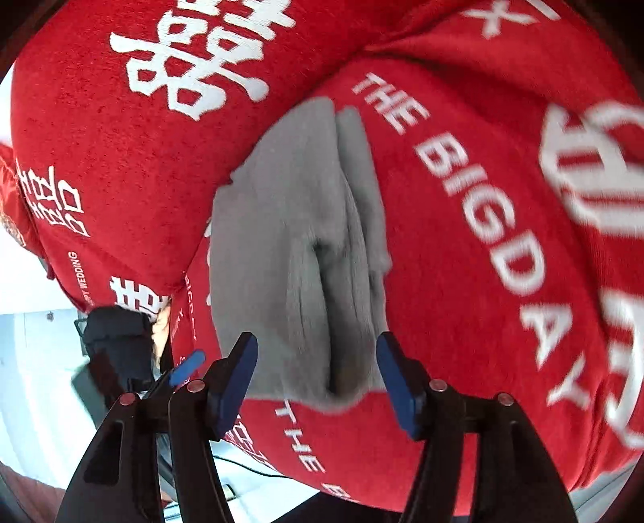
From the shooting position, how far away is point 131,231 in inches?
16.15

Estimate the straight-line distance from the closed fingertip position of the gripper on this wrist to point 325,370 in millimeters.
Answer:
52

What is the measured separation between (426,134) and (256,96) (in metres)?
0.190

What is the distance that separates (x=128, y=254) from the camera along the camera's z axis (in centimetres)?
49.0

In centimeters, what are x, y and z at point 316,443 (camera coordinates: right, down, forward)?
(0.1, 18.1, 21.7)

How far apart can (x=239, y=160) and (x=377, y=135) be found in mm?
210

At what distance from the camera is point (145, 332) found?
86.1 centimetres

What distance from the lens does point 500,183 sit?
121mm

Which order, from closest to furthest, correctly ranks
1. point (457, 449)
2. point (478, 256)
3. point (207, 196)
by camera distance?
1. point (457, 449)
2. point (478, 256)
3. point (207, 196)

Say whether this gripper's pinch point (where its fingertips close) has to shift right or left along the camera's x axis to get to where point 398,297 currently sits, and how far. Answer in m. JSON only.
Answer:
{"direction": "right", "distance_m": 0.056}

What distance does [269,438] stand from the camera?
0.290 m

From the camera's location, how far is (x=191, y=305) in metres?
0.608

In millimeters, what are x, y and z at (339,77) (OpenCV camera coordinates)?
(27, -231, 225)

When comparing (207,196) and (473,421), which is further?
(207,196)

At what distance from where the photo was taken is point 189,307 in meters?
0.632

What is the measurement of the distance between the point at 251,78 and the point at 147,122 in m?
0.150

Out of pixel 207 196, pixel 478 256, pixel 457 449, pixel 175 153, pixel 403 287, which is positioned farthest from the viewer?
pixel 207 196

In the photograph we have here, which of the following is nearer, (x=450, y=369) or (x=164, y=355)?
(x=450, y=369)

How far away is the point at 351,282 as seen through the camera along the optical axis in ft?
0.545

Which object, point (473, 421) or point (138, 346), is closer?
point (473, 421)

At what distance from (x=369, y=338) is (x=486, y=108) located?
0.663 ft

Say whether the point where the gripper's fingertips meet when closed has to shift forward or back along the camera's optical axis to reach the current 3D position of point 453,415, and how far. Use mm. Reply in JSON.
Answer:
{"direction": "back", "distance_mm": 71}

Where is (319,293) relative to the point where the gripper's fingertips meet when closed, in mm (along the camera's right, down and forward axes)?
(1, -22, 43)

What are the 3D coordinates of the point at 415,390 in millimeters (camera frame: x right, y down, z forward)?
(34, 40, 74)

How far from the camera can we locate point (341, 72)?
0.220 meters

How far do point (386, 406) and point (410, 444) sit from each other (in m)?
0.039

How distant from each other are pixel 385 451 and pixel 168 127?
1.384ft
